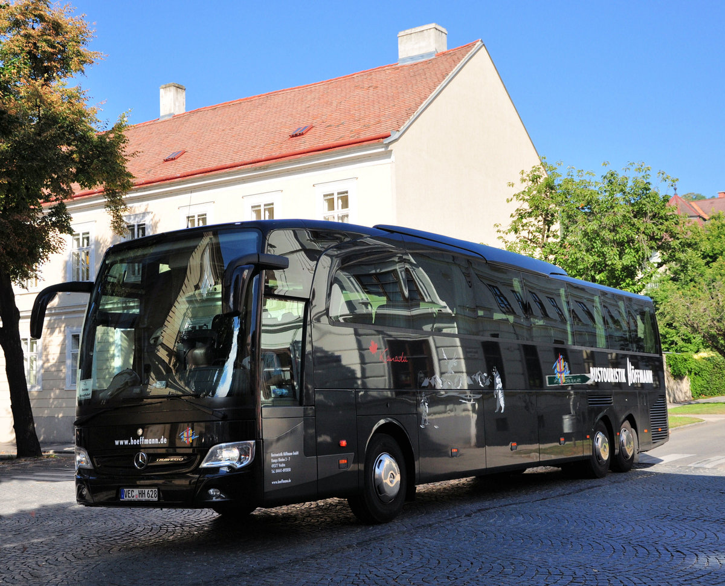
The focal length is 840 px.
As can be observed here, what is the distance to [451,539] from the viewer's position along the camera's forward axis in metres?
8.20

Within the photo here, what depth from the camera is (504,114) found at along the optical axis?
1280 inches

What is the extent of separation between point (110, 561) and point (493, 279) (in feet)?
22.1

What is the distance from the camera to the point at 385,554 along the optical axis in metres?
7.49

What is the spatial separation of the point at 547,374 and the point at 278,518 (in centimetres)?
503

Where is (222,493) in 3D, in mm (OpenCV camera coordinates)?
(-1263, 1812, 7602)

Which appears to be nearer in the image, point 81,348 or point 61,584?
point 61,584

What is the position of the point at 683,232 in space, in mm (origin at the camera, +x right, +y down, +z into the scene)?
(10908, -2056, 28641)

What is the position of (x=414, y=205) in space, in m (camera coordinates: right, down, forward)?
(1.61, -2.69, 25.88)

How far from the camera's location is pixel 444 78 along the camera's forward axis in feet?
92.0

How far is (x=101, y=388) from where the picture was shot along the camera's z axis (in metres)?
8.30

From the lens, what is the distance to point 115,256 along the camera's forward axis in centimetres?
902

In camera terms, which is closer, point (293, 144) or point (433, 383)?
point (433, 383)

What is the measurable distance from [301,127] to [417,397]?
2029 centimetres

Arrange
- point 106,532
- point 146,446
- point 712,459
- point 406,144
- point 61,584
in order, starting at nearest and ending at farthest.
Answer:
point 61,584
point 146,446
point 106,532
point 712,459
point 406,144

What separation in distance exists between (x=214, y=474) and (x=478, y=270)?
219 inches

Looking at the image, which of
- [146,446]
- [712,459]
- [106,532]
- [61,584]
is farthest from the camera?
[712,459]

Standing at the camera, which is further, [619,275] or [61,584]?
[619,275]

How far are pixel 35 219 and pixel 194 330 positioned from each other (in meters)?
13.9

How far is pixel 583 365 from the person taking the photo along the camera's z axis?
14203 mm

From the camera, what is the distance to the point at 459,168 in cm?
2873

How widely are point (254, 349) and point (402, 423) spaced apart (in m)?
2.51

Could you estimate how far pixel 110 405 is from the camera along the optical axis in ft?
26.8
